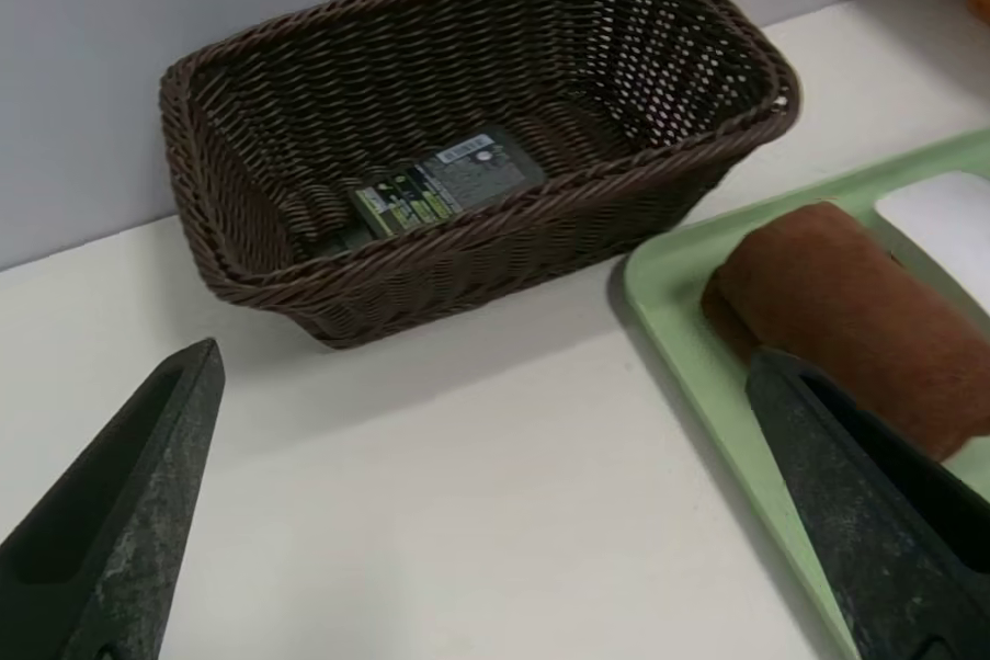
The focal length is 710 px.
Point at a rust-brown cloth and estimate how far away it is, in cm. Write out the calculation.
Pixel: (812, 294)
Opposite edges: (743, 241), (969, 439)
Apparent size = √((969 - 743)² + (439 - 241)²) = 300 px
Real size ≈ 12.5 cm
Depth = focal length × real size / apparent size = 710 × 12.5 / 300 = 29.6 cm
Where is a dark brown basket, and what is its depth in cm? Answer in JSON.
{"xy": [633, 80], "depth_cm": 43.9}
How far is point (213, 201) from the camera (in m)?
0.353
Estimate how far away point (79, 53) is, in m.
0.398
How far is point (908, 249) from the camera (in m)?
0.363
